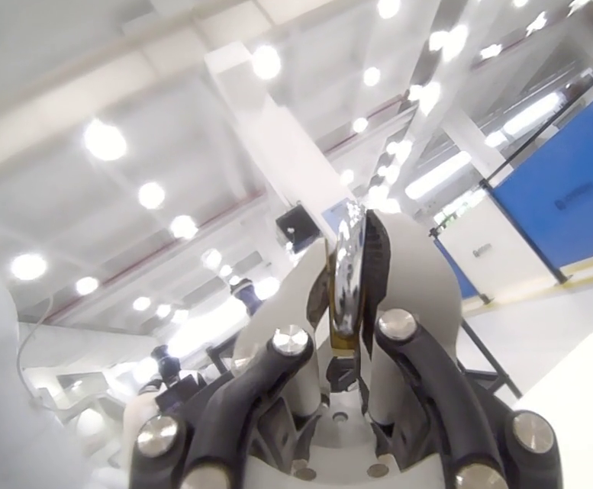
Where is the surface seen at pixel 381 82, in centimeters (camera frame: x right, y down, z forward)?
(96.6, -189.0, 415.6)

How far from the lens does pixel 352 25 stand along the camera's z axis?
327.4 centimetres

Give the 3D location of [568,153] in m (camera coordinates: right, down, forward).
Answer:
(1.936, -0.660, 2.340)

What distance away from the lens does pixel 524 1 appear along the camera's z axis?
3879mm

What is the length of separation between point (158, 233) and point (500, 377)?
4.392 m

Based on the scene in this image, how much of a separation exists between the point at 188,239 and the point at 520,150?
4.047m

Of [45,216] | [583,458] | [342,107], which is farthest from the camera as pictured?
[342,107]

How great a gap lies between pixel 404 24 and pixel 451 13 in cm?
78.0

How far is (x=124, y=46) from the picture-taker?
2.489 metres

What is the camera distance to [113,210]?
12.783 feet

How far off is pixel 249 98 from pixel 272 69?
1.978 feet

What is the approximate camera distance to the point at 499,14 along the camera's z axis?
3.908 m

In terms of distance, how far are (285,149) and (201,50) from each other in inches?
33.26

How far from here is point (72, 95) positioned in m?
2.436

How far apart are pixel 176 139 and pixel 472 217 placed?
9.956 ft

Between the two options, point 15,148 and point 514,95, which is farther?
point 514,95

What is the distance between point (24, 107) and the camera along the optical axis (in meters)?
2.412

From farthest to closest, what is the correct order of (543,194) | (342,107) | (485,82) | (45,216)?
(485,82) → (342,107) → (45,216) → (543,194)

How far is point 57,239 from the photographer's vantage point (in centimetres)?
383.8

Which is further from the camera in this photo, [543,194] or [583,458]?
[543,194]

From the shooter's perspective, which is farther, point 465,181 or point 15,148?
point 465,181

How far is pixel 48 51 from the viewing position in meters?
2.532

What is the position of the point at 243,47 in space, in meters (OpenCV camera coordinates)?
(-0.356, -1.302, 2.477)
